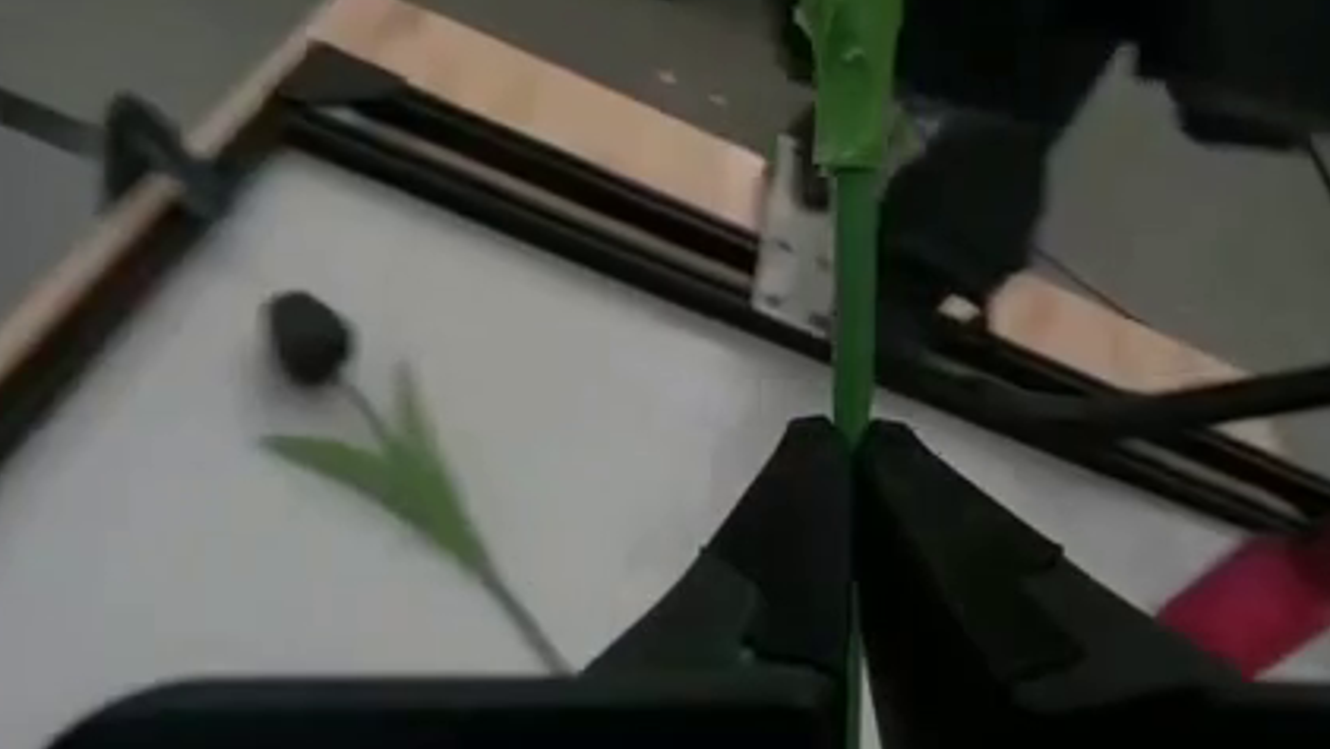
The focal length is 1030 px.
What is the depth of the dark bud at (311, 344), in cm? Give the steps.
Actual size: about 4.3 cm
Edge pixels: (269, 302), (338, 371)
Size in the image = sqrt((338 - 269)^2 + (371 - 302)^2) = 98 px
Depth = focal length * actual size / size in the image = 1030 * 4.3 / 98 = 45.2 cm
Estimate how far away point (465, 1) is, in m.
2.279
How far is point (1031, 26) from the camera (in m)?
0.147
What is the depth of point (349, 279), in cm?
53.0
